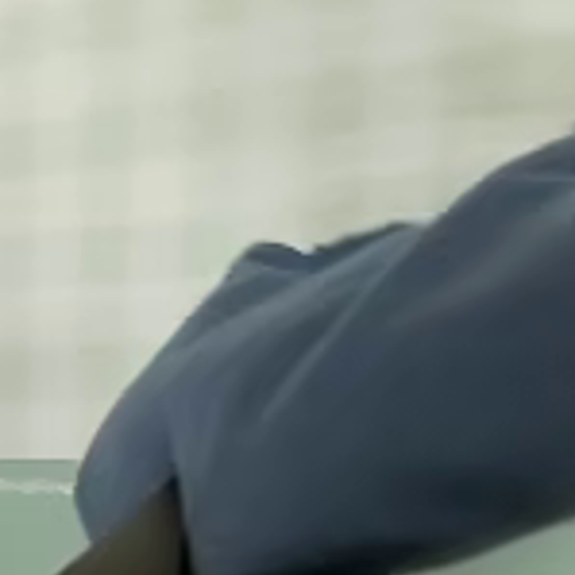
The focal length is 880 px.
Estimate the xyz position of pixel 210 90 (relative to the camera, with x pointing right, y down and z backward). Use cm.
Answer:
(-4.9, -12.5, -56.3)

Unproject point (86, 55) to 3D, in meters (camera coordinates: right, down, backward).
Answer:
(-0.136, -0.157, -0.596)

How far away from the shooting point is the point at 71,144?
598 millimetres

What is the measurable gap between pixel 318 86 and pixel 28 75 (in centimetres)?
21.4

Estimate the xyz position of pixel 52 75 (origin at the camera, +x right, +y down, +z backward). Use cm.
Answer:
(-16.2, -14.7, -60.5)

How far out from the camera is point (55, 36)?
60.6 centimetres

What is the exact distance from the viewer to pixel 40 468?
23.74 inches

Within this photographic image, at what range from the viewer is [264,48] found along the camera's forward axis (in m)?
0.55

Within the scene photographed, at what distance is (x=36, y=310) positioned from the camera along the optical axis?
0.60 metres

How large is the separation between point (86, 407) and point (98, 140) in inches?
7.11

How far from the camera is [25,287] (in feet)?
2.00

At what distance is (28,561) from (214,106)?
338 mm

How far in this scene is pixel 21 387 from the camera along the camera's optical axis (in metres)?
0.61

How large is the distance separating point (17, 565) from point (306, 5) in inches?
16.67

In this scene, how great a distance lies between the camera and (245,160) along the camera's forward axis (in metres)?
0.55

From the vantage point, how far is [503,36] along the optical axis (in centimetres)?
50.0

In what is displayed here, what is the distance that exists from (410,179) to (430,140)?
2.4 centimetres

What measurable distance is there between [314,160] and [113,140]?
0.14 m
